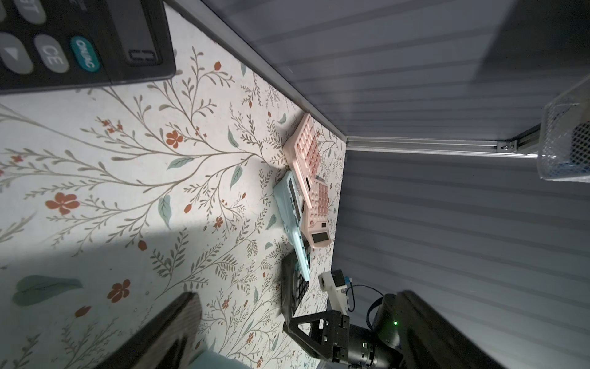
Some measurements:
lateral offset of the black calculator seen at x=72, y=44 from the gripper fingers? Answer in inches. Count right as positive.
-5.0
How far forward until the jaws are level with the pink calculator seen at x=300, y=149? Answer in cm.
28.8
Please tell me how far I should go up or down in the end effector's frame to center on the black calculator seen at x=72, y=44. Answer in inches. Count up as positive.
4.0
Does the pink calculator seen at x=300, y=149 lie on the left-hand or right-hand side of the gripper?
right
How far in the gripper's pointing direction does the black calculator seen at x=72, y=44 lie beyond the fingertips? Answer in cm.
7.8
